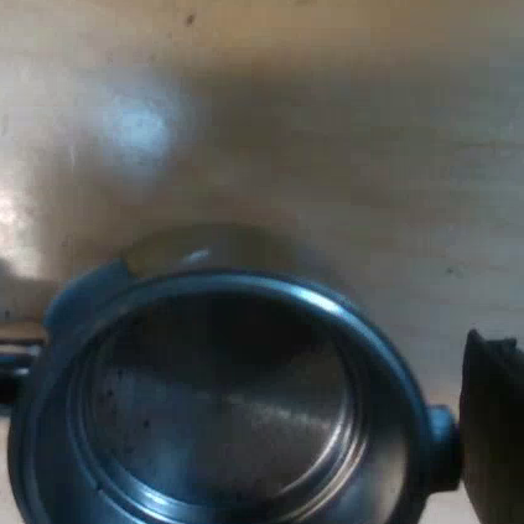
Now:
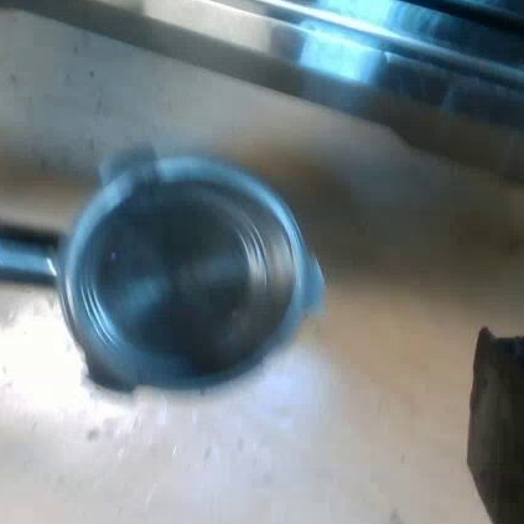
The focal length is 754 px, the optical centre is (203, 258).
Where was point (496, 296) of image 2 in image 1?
[295, 112]
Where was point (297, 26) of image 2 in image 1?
out of view
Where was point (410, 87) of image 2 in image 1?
out of view
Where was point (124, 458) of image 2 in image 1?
out of view
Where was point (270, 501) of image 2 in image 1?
out of view
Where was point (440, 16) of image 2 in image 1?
out of view
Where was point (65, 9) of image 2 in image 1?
out of view
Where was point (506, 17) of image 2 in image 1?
out of view
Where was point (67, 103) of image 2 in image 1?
out of view
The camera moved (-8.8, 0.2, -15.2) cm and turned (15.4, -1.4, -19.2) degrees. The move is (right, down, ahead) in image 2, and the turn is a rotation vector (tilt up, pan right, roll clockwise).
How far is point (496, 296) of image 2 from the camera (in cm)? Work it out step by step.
Match in image 1: (295, 112)
Lens distortion: small
Without the rotation = (295, 112) rotated by (-15.4, 1.4, 19.2) degrees = (322, 354)
Disparity in x = 322 - 496 = -174 px
Pixels from centre = 322 - 203 = 119 px
Depth = (focal length * move right - pixels from centre * move ahead) / disparity = (754 * (-8.8) - 119 * (-15.2)) / (-174) = (-6635.2 - (-1808.8)) / (-174) = -4826.4 / (-174) = 27.7 cm
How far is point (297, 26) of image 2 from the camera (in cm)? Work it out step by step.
Match in image 1: out of view, so can't triangulate
Depth ~ 23.5 cm
